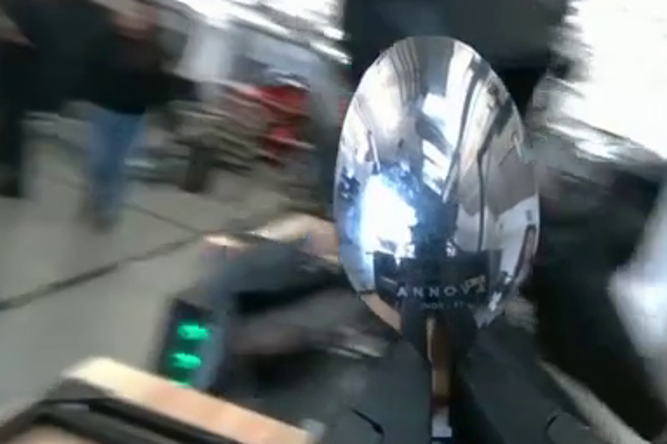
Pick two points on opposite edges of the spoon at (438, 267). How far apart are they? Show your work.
Real size ≈ 3.3 cm
Opposite edges: (343, 267), (528, 267)
Size in pixels = 528 - 343 = 185 px
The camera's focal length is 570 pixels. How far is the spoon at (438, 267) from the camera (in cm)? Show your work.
Distance = focal length * real size / size in pixels = 570 * 3.3 / 185 = 10.2 cm
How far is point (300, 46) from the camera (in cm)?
480.5
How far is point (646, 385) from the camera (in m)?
0.169
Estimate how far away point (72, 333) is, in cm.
266.3
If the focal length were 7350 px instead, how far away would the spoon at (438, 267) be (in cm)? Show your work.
Distance = focal length * real size / size in pixels = 7350 * 3.3 / 185 = 131.1 cm
